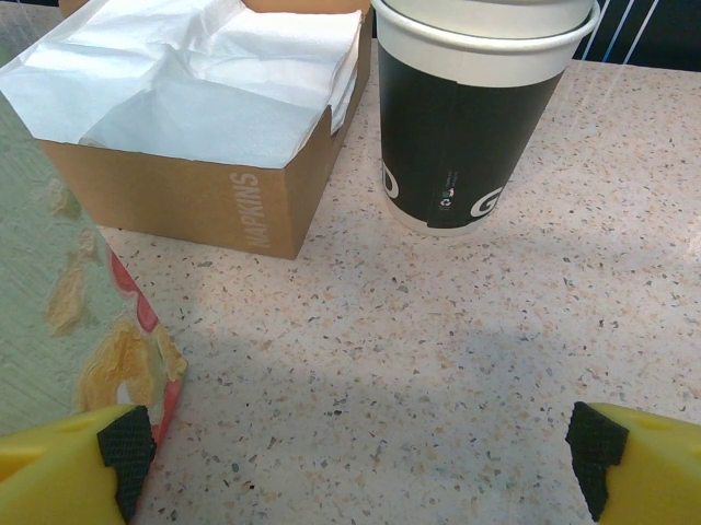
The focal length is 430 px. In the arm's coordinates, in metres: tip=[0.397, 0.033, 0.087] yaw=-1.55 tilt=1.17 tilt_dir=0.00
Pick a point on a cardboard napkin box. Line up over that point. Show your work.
Cardboard napkin box: pixel (196, 185)
Where the gripper would land: (350, 506)
Offset right in the picture ≈ -0.071 m
Offset up in the picture ≈ 0.120 m
Picture right, in the arm's axes = (cos(yaw), sin(yaw)) = (cos(-1.55), sin(-1.55)) = (0.021, -1.000)
Picture up, in the arm's axes = (-sin(yaw), cos(yaw)) = (1.000, 0.021)
Move = offset right × picture right + offset up × picture up = -0.071 × (0.021, -1.000) + 0.120 × (1.000, 0.021) = (0.119, 0.074) m
Goal = tip + move = (0.397, 0.033) + (0.119, 0.074) = (0.516, 0.107) m
Distance to move = √(0.119² + 0.074²) = 0.140 m
Lined up before moving (within 0.02 m)? 0.140 ≥ 0.02, so no
